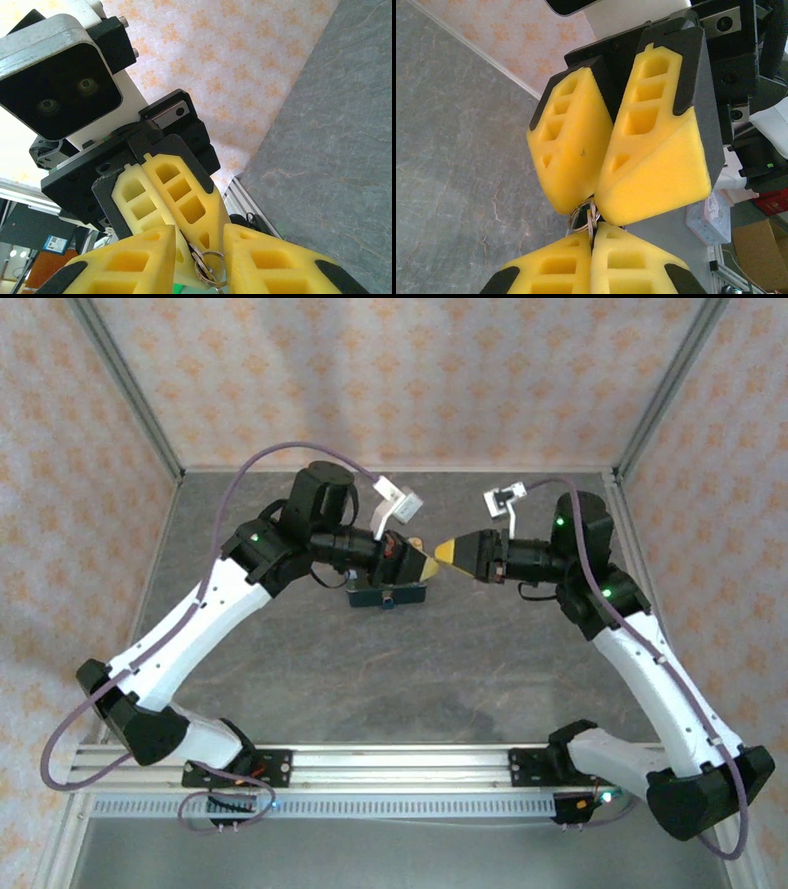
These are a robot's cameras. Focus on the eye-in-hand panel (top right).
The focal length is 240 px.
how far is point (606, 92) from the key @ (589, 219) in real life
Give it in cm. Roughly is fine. roughly 6 cm
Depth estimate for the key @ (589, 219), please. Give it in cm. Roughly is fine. roughly 9 cm
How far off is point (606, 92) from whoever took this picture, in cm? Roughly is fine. roughly 12 cm
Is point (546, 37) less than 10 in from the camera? no
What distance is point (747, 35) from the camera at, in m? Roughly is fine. roughly 0.10 m
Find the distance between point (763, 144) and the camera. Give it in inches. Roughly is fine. roughly 15 in
